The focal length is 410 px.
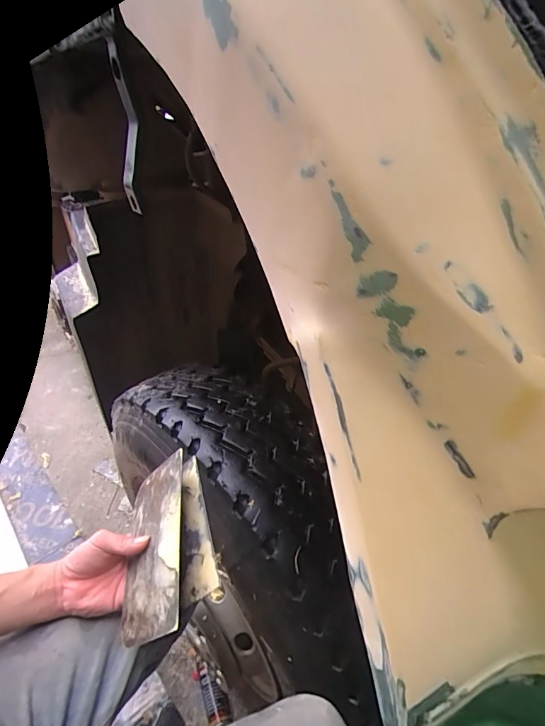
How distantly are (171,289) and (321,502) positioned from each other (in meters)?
0.795

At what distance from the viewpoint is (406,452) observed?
26.6 centimetres

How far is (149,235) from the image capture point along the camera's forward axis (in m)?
1.120

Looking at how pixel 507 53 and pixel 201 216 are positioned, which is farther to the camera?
pixel 201 216

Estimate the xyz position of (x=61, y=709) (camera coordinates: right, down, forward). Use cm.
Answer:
(-22.1, 36.3, 42.9)

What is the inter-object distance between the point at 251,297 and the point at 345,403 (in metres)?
1.087

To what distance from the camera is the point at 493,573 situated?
0.316 meters

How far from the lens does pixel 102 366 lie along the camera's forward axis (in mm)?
1251

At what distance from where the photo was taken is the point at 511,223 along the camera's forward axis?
20.8 centimetres

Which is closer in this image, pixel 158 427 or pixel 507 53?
pixel 507 53

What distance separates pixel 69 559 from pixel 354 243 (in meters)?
0.468

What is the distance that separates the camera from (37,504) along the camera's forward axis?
897 millimetres

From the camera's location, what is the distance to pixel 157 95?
102.0 cm

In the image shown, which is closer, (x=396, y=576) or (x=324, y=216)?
(x=324, y=216)

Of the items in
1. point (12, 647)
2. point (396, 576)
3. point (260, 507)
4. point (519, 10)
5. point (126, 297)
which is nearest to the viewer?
point (519, 10)

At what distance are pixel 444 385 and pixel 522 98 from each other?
0.145m

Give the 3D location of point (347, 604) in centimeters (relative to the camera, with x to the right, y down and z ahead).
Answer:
(11.5, 36.8, 62.4)

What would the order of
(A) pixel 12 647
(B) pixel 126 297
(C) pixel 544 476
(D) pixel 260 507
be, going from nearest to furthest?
(C) pixel 544 476
(A) pixel 12 647
(D) pixel 260 507
(B) pixel 126 297

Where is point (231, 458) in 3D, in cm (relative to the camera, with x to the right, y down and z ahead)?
(-7.3, 16.8, 72.1)

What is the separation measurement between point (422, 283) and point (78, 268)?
1014mm

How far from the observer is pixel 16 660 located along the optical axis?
1.418ft

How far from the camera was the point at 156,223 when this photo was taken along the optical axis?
3.589 feet

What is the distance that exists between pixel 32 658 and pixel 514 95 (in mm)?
622
